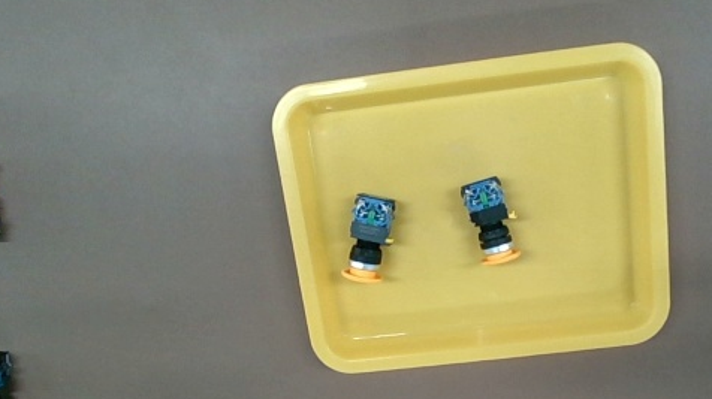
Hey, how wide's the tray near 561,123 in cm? 33.3 centimeters.
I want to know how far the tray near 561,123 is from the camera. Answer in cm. 51.7 centimeters.
